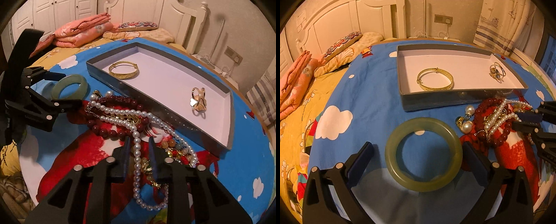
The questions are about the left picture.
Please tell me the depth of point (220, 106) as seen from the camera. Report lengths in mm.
187 mm
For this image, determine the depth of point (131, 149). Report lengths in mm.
121 mm
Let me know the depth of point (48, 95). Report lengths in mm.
161 mm
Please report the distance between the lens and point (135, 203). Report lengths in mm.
88 mm
